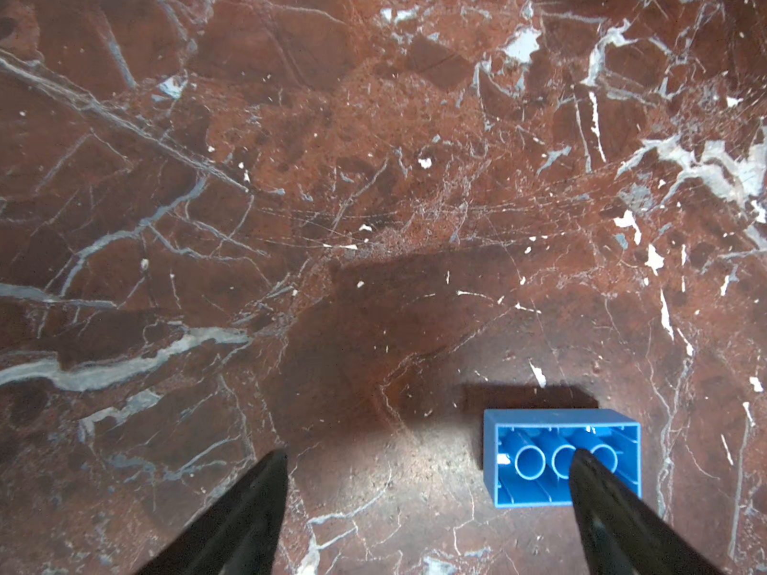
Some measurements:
As the camera sees it, are both 'the gripper isn't right of the upturned blue lego seen at (531, 460)' and 'the upturned blue lego seen at (531, 460) isn't left of the gripper' true? yes
To extend this photo's scene beyond the gripper, continuing away from the upturned blue lego seen at (531, 460), should I add canvas on the right or left edge? left
